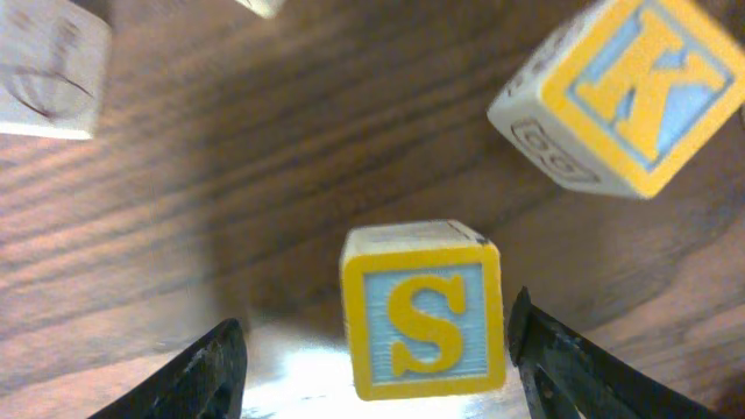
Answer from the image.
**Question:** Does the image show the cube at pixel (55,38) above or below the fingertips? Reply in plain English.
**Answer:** The cube at pixel (55,38) appears above the fingertips in the image.

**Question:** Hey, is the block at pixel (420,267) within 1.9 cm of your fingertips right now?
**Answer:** nope

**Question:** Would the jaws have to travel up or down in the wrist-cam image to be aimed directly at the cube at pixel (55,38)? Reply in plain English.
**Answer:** As shown by the wrist cam, the gripper reaches the cube at pixel (55,38) in aim by moving up.

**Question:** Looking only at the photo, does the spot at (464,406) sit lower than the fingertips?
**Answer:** Yep.

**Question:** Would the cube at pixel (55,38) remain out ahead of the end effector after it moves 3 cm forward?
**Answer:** nope

